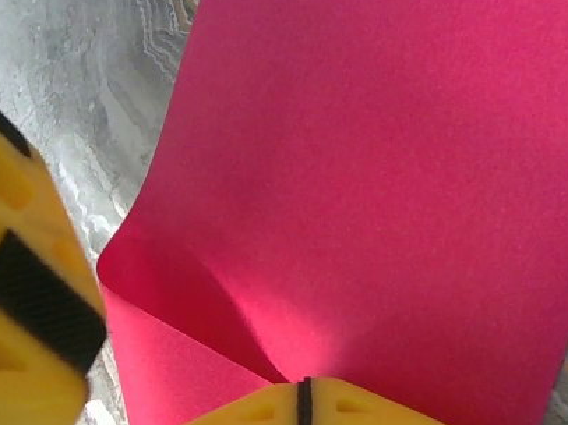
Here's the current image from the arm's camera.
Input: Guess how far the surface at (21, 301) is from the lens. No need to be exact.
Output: It's about 3 in away.
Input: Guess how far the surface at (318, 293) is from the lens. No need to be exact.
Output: It's about 4 in away.
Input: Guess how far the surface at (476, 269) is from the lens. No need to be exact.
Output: It's about 3 in away.
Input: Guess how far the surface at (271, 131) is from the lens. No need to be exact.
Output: It's about 4 in away.
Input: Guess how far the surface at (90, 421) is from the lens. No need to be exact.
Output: It's about 5 in away.
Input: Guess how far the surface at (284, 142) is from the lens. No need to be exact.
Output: It's about 4 in away.
